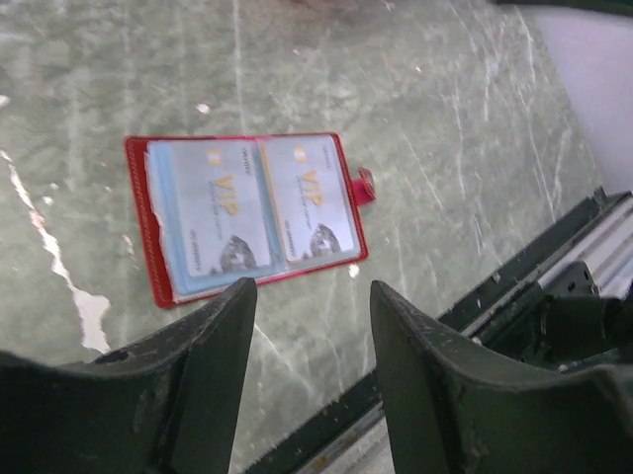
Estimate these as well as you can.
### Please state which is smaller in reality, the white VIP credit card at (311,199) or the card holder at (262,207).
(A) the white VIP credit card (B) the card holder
(A) the white VIP credit card

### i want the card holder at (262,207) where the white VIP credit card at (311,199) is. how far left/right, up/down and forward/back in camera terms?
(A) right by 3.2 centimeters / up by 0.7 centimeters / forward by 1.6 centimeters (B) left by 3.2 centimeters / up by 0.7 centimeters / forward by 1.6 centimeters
(A) right by 3.2 centimeters / up by 0.7 centimeters / forward by 1.6 centimeters

